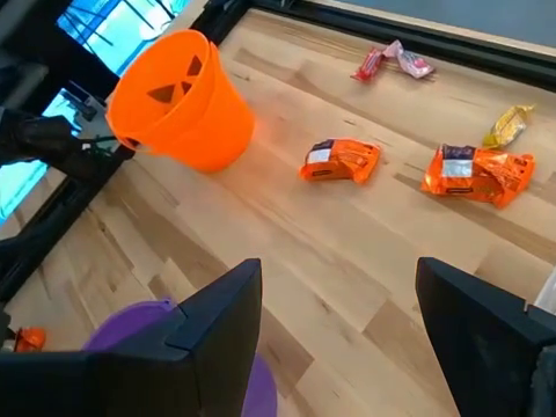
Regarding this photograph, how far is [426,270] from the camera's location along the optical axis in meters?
0.10

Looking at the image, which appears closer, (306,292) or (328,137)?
(306,292)

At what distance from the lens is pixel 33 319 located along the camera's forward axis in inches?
22.38

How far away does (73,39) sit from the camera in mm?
827

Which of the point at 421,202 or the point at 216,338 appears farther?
the point at 421,202

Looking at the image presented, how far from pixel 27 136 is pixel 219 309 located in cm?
55.3

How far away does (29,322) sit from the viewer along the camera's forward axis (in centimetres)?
56.8

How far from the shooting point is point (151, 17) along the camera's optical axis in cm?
270.1

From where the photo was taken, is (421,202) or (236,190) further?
(236,190)

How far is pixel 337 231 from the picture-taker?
0.37m

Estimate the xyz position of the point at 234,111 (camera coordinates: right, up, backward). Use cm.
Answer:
(-5.0, 11.4, -45.4)

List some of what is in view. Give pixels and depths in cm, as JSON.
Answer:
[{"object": "pink sweet", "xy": [415, 65], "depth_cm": 39.2}]

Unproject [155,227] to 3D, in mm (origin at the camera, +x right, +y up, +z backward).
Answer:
(-159, -25, -513)

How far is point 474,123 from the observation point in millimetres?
341

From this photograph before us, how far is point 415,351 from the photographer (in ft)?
0.95

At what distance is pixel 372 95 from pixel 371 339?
262mm

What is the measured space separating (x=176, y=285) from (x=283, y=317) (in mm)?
152

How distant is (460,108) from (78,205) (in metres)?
0.56
